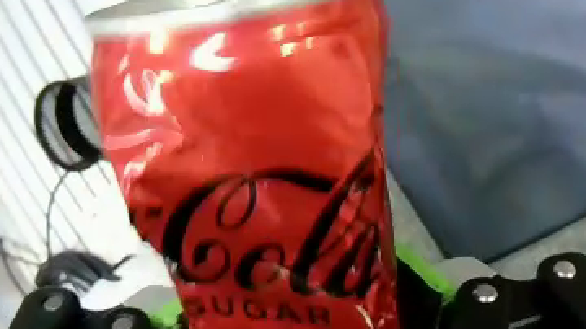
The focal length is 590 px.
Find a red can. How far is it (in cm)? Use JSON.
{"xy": [236, 90], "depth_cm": 8.8}
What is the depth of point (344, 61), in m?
0.091
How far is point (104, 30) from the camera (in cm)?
9.3
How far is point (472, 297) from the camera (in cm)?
10.3
